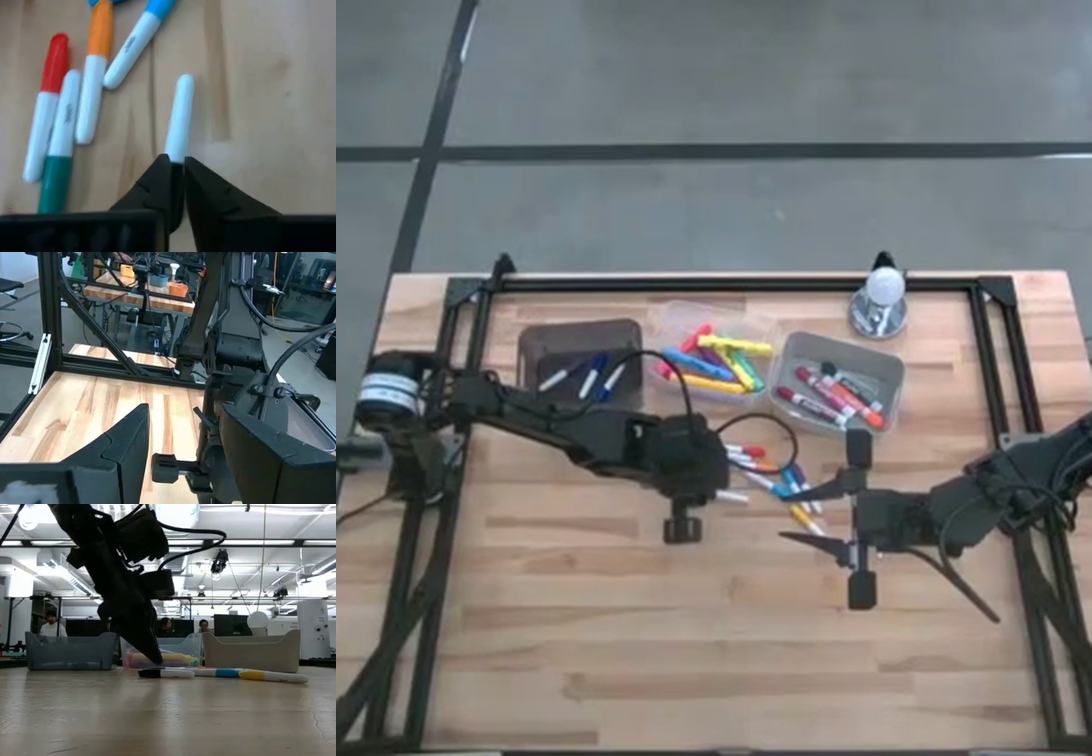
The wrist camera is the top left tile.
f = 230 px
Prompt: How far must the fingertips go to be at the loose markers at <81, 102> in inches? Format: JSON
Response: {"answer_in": 2.4}

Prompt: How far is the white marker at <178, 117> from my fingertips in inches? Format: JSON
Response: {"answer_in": 1.0}

